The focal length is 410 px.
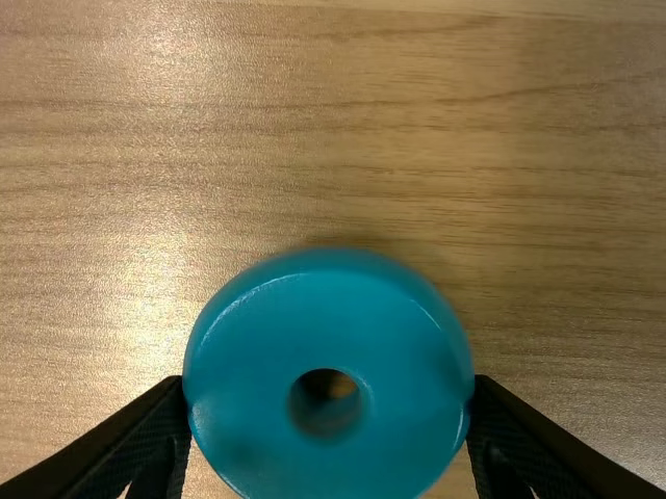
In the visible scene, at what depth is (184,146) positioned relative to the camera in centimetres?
9.6

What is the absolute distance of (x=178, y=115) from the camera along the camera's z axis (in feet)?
0.311

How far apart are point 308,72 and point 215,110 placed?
0.023 meters

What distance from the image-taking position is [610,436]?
0.328 feet

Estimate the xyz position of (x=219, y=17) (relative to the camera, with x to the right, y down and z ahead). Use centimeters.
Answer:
(-2.4, -5.3, 9.1)

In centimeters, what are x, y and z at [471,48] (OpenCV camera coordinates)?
(3.2, -4.5, 8.9)

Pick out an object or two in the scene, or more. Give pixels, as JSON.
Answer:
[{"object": "light blue ring", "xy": [406, 416]}]

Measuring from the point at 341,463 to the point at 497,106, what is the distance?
85 mm

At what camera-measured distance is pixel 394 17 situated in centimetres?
8.9

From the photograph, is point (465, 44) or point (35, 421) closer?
point (465, 44)

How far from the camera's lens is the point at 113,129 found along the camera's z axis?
0.316ft

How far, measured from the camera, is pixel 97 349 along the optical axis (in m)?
0.105

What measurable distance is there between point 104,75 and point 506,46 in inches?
3.64

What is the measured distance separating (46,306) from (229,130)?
6.7 centimetres

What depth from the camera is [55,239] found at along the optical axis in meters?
0.101

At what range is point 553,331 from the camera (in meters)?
0.097

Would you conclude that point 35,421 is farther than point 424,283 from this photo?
Yes

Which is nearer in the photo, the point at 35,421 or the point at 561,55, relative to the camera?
the point at 561,55
